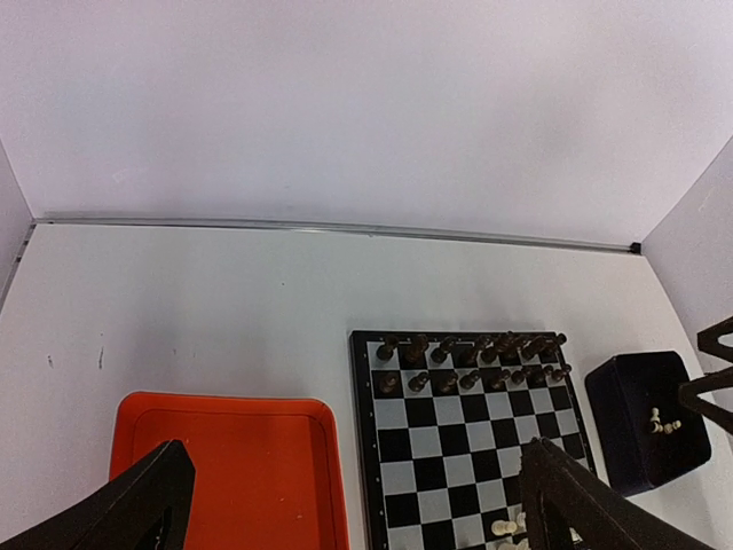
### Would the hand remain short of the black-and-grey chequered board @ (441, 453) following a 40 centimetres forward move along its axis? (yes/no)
No

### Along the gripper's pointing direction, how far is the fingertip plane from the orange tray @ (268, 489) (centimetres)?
13.0

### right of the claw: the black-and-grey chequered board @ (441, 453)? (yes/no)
Yes

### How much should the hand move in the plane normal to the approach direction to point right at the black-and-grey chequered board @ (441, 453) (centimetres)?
right 8.4 and down 22.5

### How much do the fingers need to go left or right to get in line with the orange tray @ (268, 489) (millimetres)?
left 78

